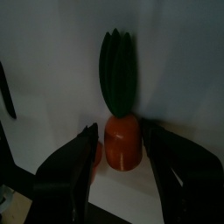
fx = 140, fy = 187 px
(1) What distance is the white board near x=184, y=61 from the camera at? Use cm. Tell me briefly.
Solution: Roughly 11.0 centimetres from the viewpoint.
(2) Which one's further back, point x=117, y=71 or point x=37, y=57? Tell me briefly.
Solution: point x=37, y=57
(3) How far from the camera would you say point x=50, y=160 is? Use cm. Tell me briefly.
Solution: Point x=50, y=160 sits about 8.0 centimetres away.
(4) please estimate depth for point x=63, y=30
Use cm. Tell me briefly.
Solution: Its depth is about 13.8 centimetres.
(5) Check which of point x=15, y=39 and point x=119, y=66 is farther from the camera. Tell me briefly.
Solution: The more distant is point x=15, y=39.
